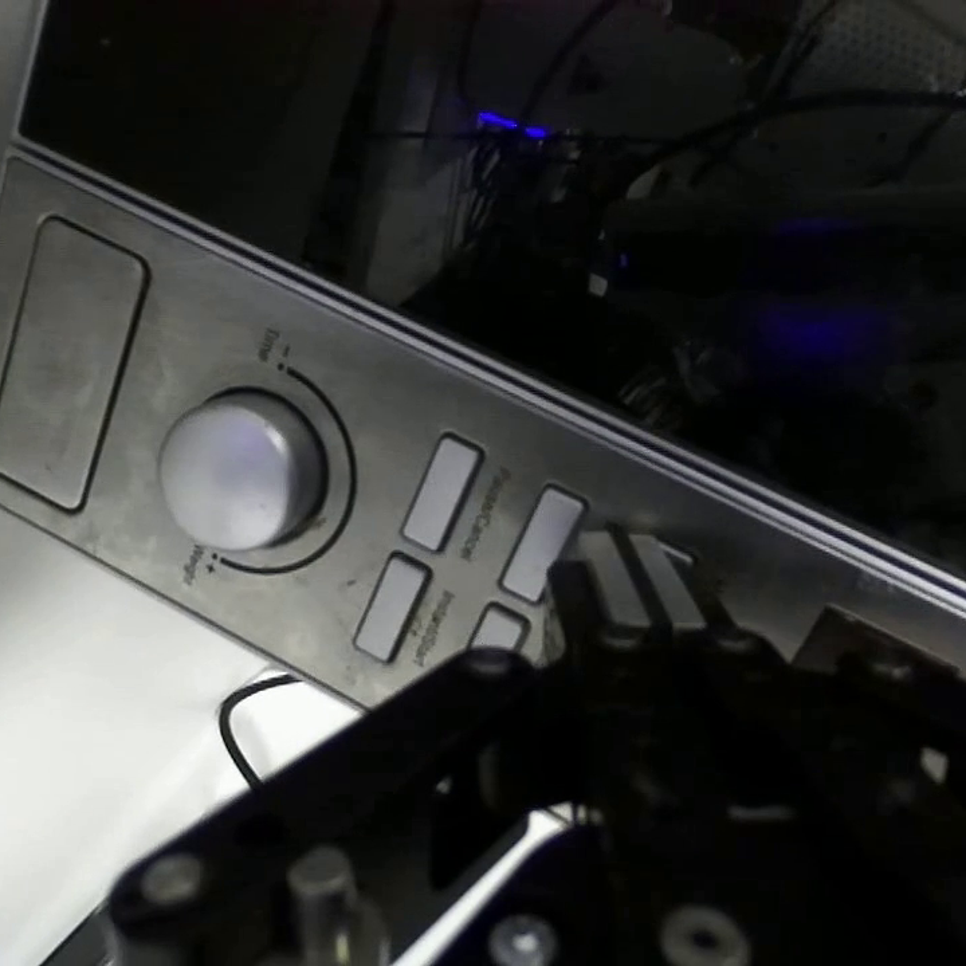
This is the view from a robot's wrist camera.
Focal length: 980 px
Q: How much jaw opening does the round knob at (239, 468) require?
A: 1.3 inches
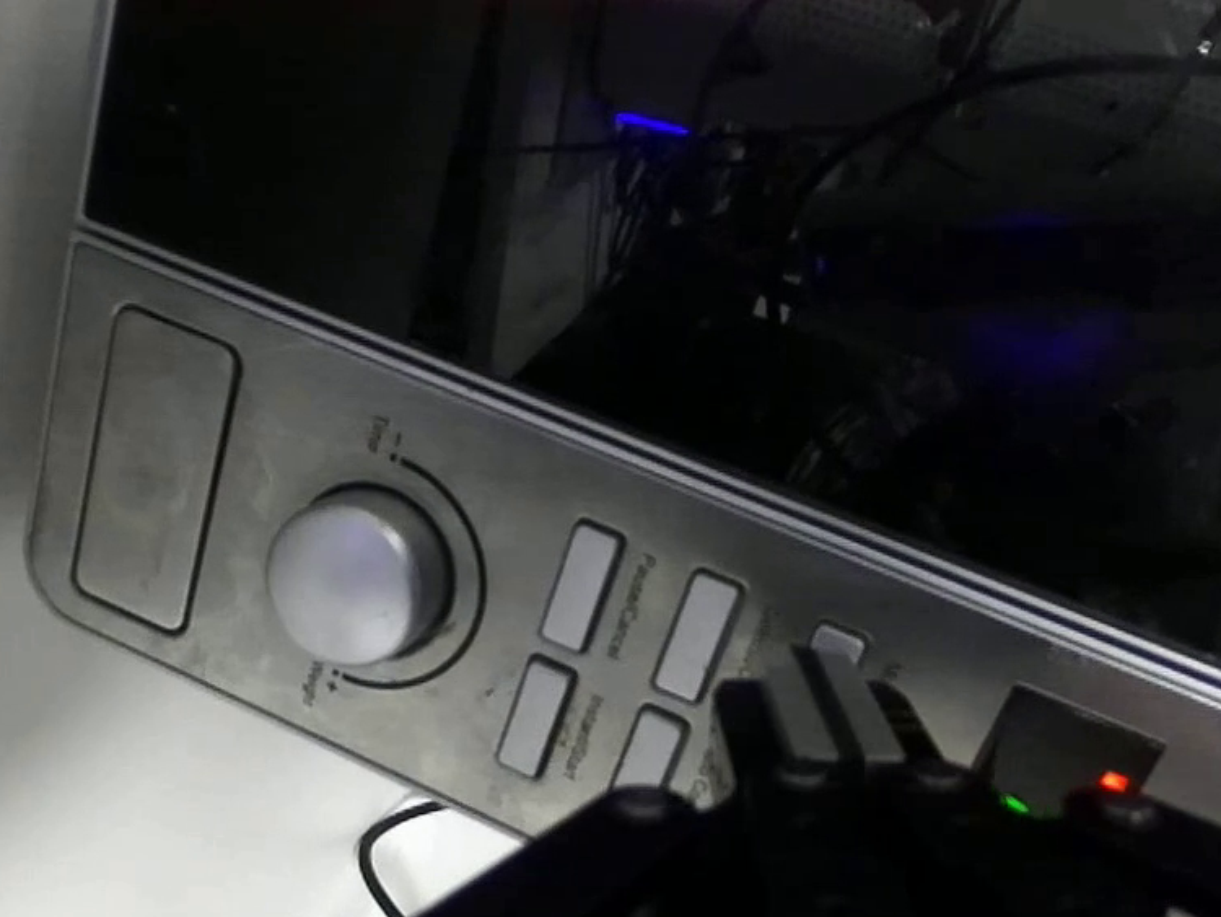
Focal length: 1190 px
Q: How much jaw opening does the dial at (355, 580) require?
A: 1.3 inches
